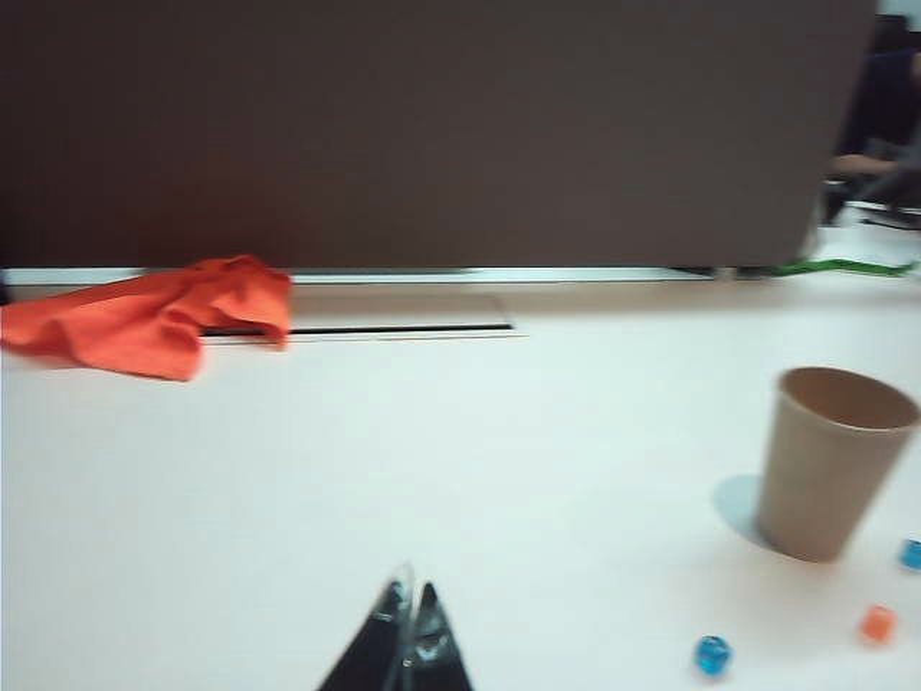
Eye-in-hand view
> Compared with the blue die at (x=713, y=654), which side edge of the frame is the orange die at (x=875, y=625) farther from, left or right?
Left
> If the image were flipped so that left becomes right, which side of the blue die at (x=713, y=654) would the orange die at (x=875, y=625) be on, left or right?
Left
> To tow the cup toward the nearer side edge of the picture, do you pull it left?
No
